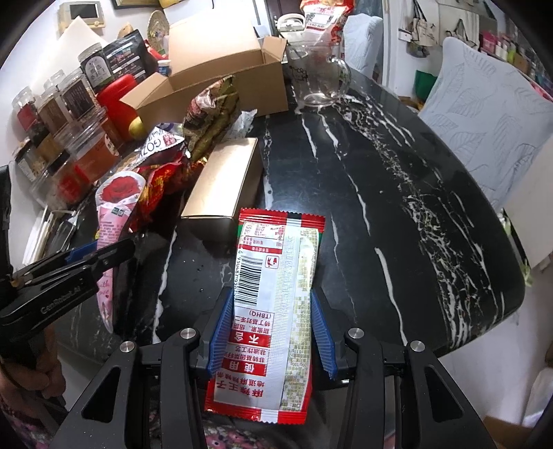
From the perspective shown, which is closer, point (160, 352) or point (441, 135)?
point (160, 352)

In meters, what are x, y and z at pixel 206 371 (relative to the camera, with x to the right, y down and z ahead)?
(-0.023, 0.047, 0.060)

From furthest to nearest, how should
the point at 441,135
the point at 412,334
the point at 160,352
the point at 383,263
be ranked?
the point at 441,135 → the point at 383,263 → the point at 412,334 → the point at 160,352

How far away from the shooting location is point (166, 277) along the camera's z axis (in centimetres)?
17.0

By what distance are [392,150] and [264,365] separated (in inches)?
10.14

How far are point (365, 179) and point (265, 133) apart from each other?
15.1cm

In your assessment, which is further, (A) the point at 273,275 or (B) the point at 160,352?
(A) the point at 273,275

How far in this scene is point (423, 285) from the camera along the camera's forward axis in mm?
129

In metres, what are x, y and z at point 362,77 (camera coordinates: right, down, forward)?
(0.222, -0.392, 0.385)

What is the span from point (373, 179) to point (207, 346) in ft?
0.666

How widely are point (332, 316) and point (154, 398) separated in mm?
145

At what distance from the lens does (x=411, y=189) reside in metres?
0.179

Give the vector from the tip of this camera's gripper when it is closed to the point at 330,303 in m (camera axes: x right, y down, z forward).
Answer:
(0.039, 0.010, 0.009)

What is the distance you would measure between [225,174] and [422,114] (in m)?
0.702

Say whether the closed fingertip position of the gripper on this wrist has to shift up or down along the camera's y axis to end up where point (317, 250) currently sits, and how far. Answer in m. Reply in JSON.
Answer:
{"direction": "up", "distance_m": 0.028}

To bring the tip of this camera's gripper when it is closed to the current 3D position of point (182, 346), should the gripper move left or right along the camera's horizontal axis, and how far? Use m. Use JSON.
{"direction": "left", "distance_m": 0.034}

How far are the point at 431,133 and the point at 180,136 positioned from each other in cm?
35.2

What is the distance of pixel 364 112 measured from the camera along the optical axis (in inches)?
10.78

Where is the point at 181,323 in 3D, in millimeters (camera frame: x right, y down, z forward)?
(-71, 69, 145)

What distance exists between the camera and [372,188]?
188 mm

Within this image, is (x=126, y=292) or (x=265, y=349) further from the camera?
(x=126, y=292)

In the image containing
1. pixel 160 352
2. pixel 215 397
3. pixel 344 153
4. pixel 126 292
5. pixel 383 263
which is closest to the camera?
pixel 160 352

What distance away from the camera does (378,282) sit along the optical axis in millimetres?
139

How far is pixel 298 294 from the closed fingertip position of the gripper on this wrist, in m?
0.019

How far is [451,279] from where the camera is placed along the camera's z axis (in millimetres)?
125

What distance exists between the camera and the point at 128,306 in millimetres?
159

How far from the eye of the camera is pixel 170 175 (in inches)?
7.92
